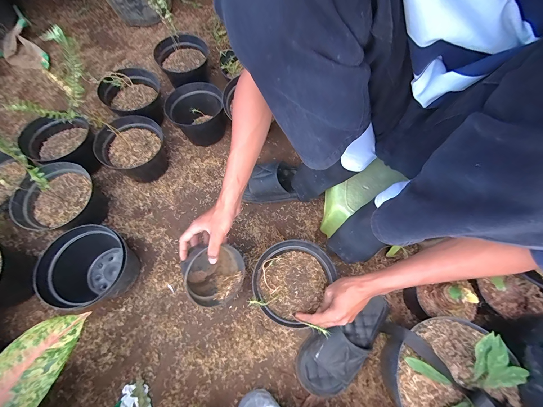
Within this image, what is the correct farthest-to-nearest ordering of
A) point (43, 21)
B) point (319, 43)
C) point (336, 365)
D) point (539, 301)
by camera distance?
point (43, 21)
point (539, 301)
point (336, 365)
point (319, 43)

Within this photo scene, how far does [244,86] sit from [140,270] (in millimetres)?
525

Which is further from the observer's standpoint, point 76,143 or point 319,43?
point 76,143

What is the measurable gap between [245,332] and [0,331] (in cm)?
62.0

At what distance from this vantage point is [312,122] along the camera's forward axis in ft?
1.00

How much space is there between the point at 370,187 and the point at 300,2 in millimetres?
447

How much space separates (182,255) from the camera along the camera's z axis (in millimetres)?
490

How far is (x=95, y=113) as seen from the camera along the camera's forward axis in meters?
0.81

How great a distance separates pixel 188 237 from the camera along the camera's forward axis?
484mm

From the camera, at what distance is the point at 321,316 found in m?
0.45

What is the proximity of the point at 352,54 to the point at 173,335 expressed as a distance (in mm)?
645

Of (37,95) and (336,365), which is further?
(37,95)

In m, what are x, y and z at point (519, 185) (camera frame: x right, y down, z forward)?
(0.140, -0.010, 0.135)

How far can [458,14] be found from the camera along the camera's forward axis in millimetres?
193

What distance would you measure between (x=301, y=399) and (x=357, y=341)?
17.4cm

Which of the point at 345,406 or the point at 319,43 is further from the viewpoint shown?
the point at 345,406

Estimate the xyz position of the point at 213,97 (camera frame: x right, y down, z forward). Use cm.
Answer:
(-18.9, -34.4, 77.9)

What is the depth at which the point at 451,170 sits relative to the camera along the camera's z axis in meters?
0.20

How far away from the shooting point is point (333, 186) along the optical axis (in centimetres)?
54.5

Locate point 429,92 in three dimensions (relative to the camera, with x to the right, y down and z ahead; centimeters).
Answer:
(18.2, -12.7, 27.5)

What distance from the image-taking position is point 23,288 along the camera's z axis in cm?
56.9

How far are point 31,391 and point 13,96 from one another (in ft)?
3.33

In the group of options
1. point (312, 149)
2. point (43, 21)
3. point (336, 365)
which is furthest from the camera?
point (43, 21)
